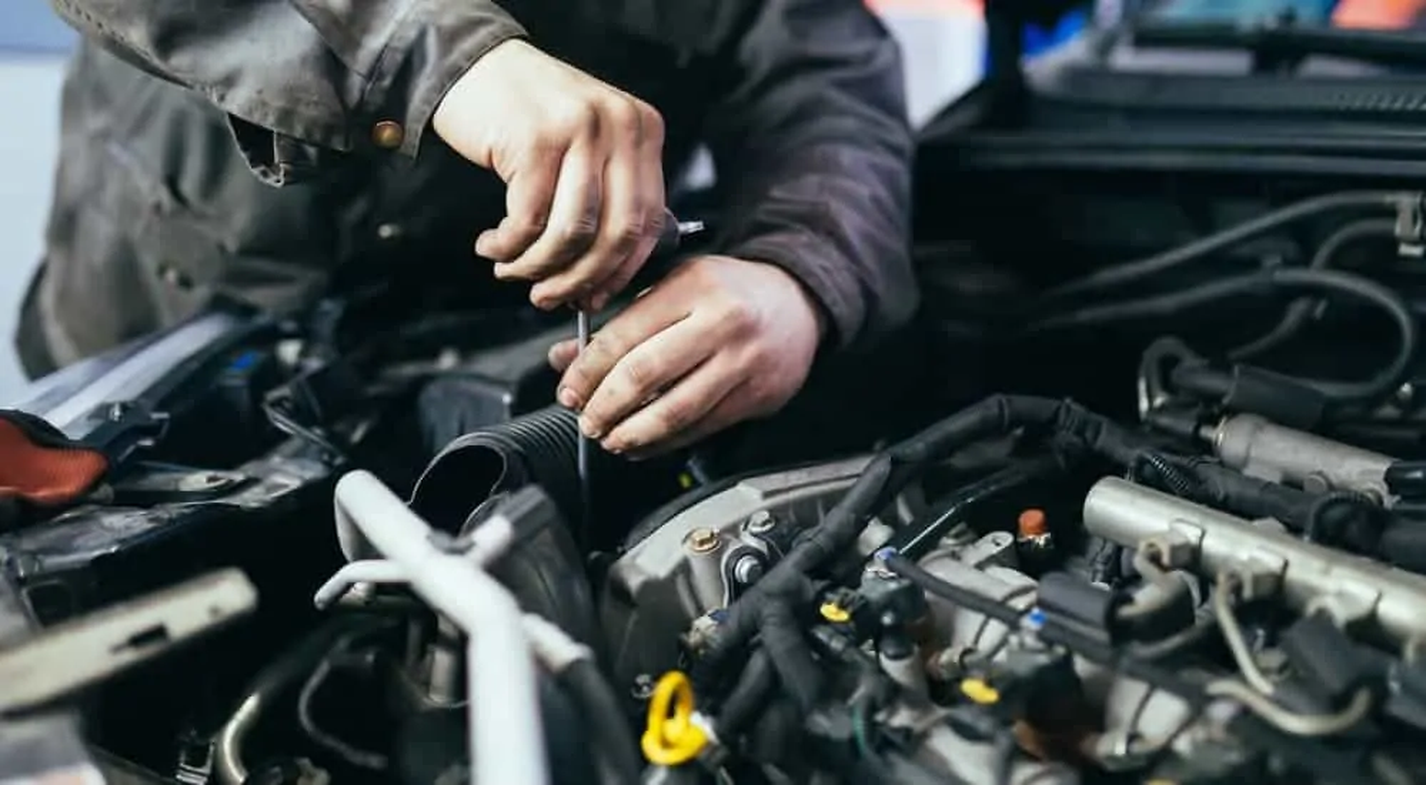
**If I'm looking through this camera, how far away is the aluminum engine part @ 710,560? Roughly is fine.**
Estimated at 116 cm.

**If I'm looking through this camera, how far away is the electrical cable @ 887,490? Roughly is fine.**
Estimated at 118 cm.

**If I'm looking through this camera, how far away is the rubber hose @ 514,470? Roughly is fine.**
Estimated at 118 cm.

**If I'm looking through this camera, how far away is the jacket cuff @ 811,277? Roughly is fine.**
Estimated at 131 cm.

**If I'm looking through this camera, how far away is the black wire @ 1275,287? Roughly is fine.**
Estimated at 140 cm.

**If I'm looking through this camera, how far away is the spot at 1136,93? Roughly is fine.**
Estimated at 159 cm.

